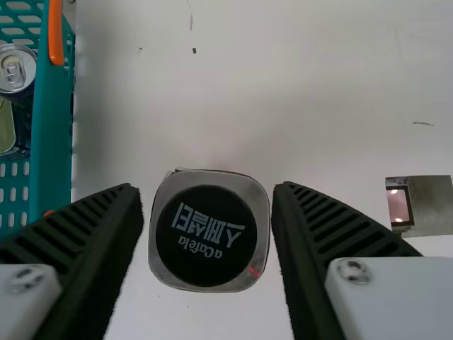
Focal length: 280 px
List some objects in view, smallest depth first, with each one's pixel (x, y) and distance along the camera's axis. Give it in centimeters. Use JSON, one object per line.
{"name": "teal plastic basket", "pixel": [40, 183], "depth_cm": 20.9}
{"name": "black and silver canister", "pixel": [18, 62], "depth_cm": 28.0}

